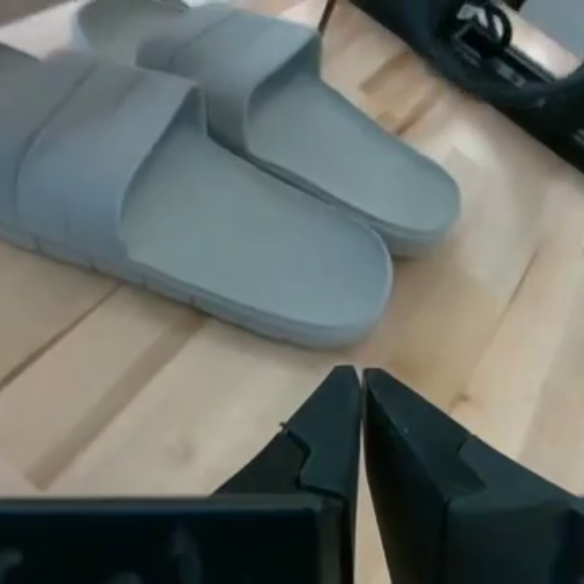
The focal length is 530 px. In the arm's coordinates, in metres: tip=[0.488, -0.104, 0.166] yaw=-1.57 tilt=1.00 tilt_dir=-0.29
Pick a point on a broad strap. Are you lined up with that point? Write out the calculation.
Broad strap: pixel (231, 47)
Where the gripper would land if lowered straight down: (195, 523)
Gap right in the image ≈ -0.025 m (as if seen from straight overhead; perspective puts the point's pixel right of the landing spot)
Gap up in the image ≈ 0.239 m
Image right, in the arm's axes = (cos(yaw), sin(yaw)) = (cos(-1.57), sin(-1.57)) = (0.001, -1.000)
Image up, in the arm's axes = (-sin(yaw), cos(yaw)) = (1.000, 0.001)
Move = gap right · image right + gap up · image up = -0.025 · (0.001, -1.000) + 0.239 · (1.000, 0.001) = (0.239, 0.025) m
New position = tip + move = (0.488, -0.104) + (0.239, 0.025) = (0.727, -0.079) m
Length of the move = √(0.239² + 0.025²) = 0.240 m
Lined up (within 0.02 m)? 0.240 ≥ 0.02, so no
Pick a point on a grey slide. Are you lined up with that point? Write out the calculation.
Grey slide: pixel (68, 154)
Where the gripper would land if lowered straight down: (195, 523)
Gap right in the image ≈ -0.088 m
Gap up in the image ≈ 0.146 m
Image right, in the arm's axes = (cos(yaw), sin(yaw)) = (cos(-1.57), sin(-1.57)) = (0.001, -1.000)
Image up, in the arm's axes = (-sin(yaw), cos(yaw)) = (1.000, 0.001)
Move = gap right · image right + gap up · image up = -0.088 · (0.001, -1.000) + 0.146 · (1.000, 0.001) = (0.146, 0.088) m
New position = tip + move = (0.488, -0.104) + (0.146, 0.088) = (0.634, -0.016) m
Length of the move = √(0.146² + 0.088²) = 0.170 m
Lined up (within 0.02 m)? 0.170 ≥ 0.02, so no
